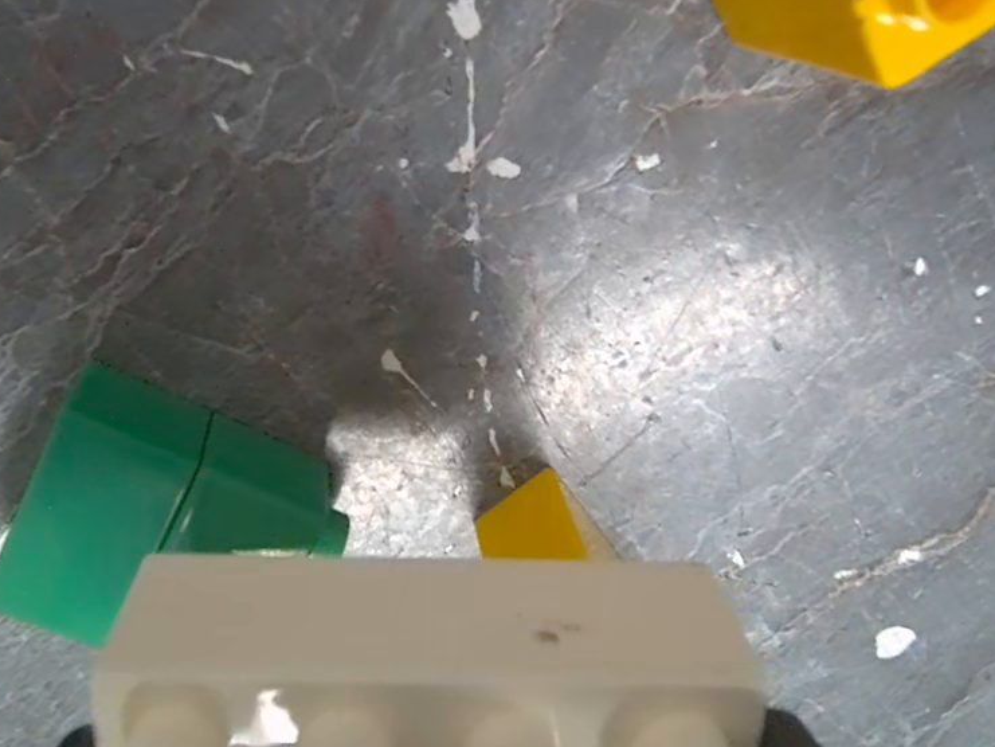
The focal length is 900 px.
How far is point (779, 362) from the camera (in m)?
0.142
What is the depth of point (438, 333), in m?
0.134
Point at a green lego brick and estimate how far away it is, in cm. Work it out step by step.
Location: (113, 477)
Edges: (32, 479), (164, 537)
Span in pixels = √((164 - 32)² + (537 - 479)²) = 144 px
Real span ≈ 1.9 cm
Distance = focal length · real span / span in pixels = 900 · 1.9 / 144 = 11.9 cm
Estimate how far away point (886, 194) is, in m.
0.135
